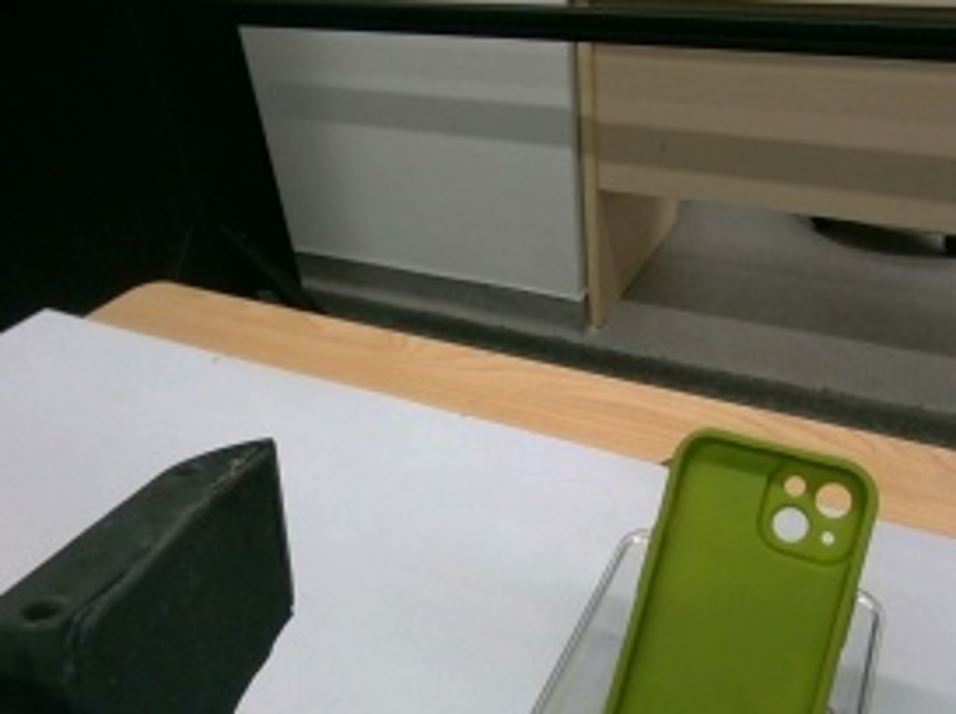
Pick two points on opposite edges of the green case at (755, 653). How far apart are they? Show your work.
Real size ≈ 7.2 cm
Opposite edges: (633, 622), (830, 672)
Size in pixels = √((830 - 633)² + (672 - 622)²) = 203 px
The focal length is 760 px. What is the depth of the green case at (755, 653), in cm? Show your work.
Distance = focal length · real size / size in pixels = 760 · 7.2 / 203 = 27.0 cm
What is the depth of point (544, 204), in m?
1.559
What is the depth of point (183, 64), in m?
1.378
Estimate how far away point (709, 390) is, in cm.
153.7
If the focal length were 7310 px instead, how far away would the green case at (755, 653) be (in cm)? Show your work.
Distance = focal length · real size / size in pixels = 7310 · 7.2 / 203 = 259.3 cm
